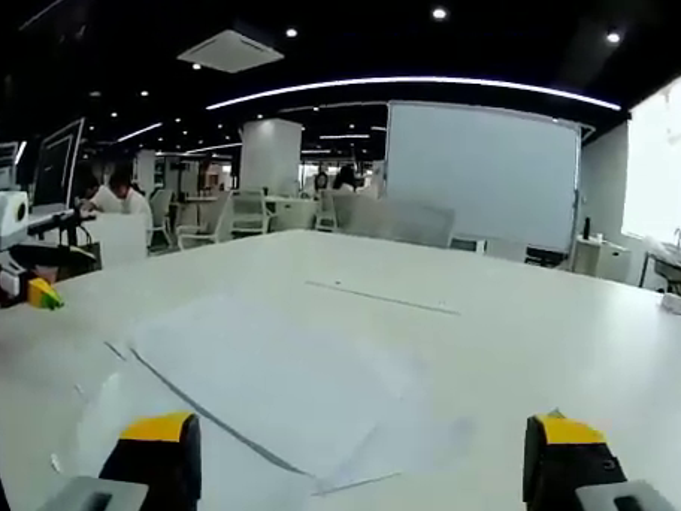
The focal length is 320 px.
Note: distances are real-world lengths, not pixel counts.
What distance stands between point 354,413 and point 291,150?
5.502m

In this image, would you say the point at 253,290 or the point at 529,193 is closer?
the point at 253,290

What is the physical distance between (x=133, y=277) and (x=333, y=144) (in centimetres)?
493.4

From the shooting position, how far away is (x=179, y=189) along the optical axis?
5134mm

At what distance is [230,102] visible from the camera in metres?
4.682

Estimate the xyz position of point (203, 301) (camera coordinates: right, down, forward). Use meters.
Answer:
(-0.223, 0.070, 0.473)

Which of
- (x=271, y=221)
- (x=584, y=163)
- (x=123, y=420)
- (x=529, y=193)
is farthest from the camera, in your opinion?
(x=584, y=163)

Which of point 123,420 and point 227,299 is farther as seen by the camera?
point 227,299

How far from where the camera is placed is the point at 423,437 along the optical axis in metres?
0.211

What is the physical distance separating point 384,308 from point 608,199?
5047mm

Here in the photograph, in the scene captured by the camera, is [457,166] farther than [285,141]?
No

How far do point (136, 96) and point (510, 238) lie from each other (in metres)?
5.769

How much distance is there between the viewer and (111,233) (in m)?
1.801

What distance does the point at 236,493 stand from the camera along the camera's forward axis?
5.88 inches

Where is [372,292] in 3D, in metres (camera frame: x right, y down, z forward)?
(0.058, 0.066, 0.564)

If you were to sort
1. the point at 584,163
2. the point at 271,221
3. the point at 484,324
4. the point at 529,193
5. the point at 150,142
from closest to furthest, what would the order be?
the point at 484,324 → the point at 529,193 → the point at 271,221 → the point at 584,163 → the point at 150,142

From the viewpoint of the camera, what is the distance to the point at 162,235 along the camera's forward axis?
257.9 cm

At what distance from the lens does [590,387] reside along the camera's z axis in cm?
25.1

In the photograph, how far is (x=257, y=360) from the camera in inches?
12.44

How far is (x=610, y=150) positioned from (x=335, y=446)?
18.490ft

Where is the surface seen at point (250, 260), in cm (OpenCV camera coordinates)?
(-22.2, 1.1, 75.1)

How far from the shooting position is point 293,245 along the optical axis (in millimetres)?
954

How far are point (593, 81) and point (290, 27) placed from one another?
145.62 inches
